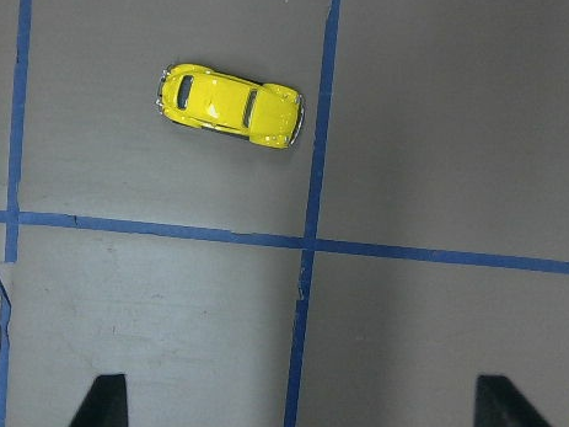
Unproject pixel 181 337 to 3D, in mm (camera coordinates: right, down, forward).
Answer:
(-85, 102, 473)

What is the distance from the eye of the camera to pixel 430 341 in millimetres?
484

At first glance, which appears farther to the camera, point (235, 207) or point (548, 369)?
point (548, 369)

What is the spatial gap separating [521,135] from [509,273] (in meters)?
0.113

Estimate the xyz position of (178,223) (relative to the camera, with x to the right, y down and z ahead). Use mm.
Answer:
(-86, 8, 460)

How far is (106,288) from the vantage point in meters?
0.464

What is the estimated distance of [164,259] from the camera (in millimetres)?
463

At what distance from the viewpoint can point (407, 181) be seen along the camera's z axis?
465mm

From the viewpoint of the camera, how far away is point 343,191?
1.520 feet

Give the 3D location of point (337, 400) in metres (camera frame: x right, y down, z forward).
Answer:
(0.044, 0.155, 0.487)

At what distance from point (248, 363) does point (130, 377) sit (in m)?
0.099

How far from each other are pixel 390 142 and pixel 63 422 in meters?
0.357

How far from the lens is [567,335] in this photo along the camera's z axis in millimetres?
489

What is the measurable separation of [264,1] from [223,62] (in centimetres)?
5.7

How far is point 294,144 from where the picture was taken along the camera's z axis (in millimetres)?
457

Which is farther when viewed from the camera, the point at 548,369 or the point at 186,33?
the point at 548,369

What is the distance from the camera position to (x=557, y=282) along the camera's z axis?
48.3cm

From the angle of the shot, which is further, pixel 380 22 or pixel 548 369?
pixel 548 369

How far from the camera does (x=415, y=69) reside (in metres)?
0.452

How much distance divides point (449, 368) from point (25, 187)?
1.242ft

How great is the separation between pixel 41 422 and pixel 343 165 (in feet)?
1.085
